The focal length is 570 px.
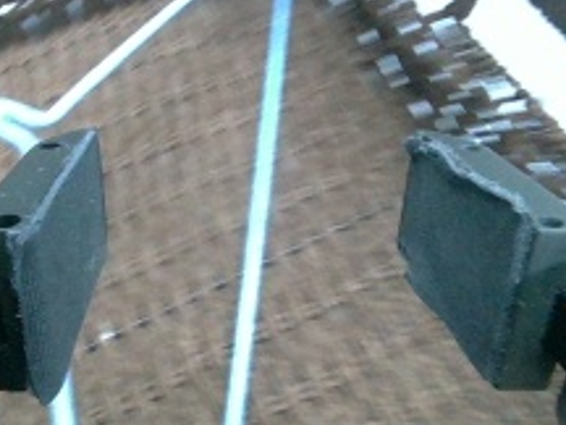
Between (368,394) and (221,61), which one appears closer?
(368,394)

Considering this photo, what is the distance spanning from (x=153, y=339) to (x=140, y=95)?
12.3cm

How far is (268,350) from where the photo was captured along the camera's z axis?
22.6 cm

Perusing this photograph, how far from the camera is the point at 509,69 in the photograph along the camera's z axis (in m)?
0.232

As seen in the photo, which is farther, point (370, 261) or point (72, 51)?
point (72, 51)

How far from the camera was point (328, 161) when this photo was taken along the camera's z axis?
272mm

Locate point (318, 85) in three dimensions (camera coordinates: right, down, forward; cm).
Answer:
(1.7, -6.4, 29.2)

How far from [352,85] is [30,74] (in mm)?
163

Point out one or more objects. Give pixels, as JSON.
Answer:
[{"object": "hanger wire", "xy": [255, 234]}]

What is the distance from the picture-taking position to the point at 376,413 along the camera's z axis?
21.9 cm

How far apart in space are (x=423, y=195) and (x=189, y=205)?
154mm

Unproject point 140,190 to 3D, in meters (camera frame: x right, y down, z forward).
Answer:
(-0.065, -0.010, 0.252)

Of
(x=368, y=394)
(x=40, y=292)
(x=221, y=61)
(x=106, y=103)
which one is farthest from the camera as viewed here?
(x=221, y=61)

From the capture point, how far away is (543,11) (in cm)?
20.8

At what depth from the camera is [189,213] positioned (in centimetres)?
25.0

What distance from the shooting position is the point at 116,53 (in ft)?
0.944

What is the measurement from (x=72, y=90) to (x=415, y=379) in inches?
8.08

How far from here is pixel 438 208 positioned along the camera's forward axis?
0.108 meters
